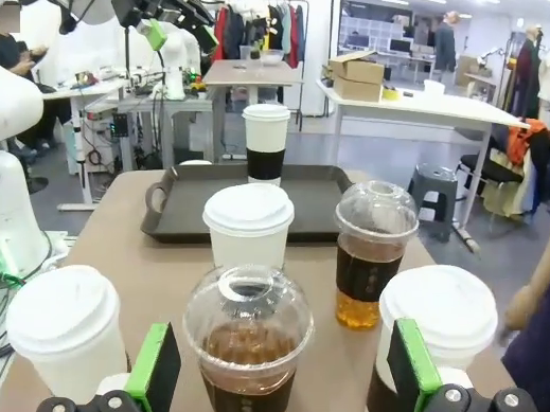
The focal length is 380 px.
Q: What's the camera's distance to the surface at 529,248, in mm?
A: The camera sees the surface at 529,248 at a depth of 2220 mm.
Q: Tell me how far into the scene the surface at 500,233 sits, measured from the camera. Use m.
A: The distance from the camera to the surface at 500,233 is 2.395 m.
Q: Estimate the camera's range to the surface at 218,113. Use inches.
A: Measured from the camera, the surface at 218,113 is 104.6 in away.
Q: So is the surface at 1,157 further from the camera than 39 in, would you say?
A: Nope.
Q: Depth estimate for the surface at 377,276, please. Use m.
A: Relative to the camera, the surface at 377,276 sits at a depth of 0.393 m.
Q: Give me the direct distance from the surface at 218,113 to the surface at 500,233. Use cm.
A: The segment joining the surface at 218,113 and the surface at 500,233 has a length of 218.3 cm.
